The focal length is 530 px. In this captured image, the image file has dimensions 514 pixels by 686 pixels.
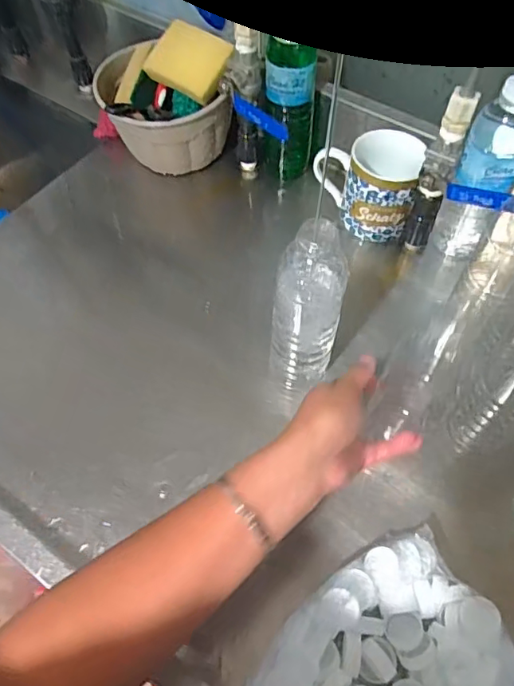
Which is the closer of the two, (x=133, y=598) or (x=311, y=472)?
(x=133, y=598)

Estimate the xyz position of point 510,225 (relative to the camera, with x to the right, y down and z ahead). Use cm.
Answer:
(27.7, -12.9, 58.2)

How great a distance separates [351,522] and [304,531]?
46 millimetres

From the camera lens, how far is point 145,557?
0.321m

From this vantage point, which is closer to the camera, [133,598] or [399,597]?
[133,598]

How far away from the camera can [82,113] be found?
0.994 meters

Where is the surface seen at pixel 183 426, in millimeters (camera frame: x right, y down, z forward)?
(-79, 90, 575)

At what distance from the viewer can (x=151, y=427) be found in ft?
1.881

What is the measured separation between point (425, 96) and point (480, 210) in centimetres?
19.7

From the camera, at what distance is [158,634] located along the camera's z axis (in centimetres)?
30.3

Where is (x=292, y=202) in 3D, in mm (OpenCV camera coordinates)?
(51, -200, 756)

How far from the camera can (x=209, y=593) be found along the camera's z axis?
320 mm

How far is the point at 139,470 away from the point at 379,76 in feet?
1.850

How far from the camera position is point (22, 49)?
2.866 ft

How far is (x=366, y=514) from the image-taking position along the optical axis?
50.2cm

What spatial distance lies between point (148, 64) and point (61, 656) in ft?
2.192

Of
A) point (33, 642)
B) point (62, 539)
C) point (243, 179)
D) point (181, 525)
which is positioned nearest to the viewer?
point (33, 642)

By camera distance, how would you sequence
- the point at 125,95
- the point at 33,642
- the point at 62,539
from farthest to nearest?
the point at 125,95, the point at 62,539, the point at 33,642

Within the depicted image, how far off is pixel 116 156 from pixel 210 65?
0.186 metres

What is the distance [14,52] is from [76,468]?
72.3 cm

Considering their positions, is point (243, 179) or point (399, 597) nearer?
point (399, 597)

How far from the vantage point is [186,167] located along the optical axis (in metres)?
0.721

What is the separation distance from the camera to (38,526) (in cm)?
48.9
